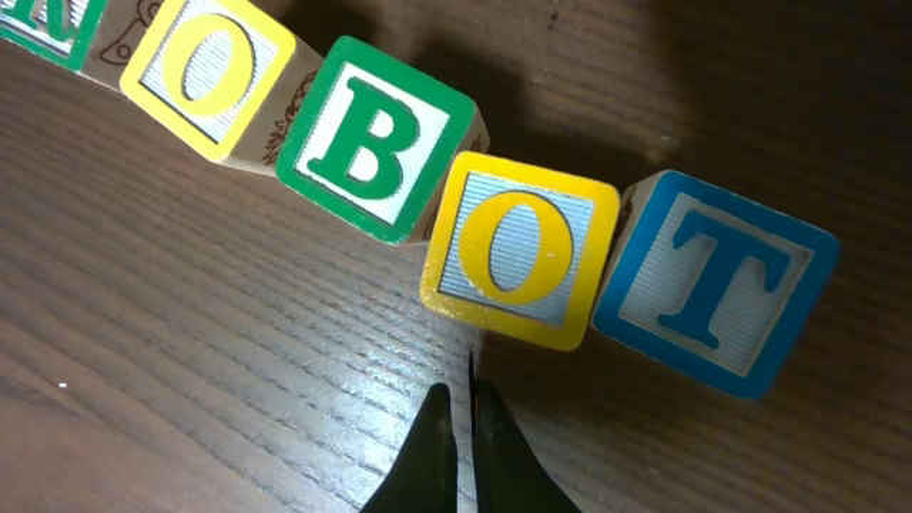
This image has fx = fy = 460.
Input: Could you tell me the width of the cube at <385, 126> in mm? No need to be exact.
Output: 30 millimetres
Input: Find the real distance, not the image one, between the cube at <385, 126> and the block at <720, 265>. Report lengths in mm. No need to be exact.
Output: 62 millimetres
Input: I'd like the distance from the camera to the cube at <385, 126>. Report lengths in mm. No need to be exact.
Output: 84 millimetres
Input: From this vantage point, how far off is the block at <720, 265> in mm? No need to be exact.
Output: 75 millimetres
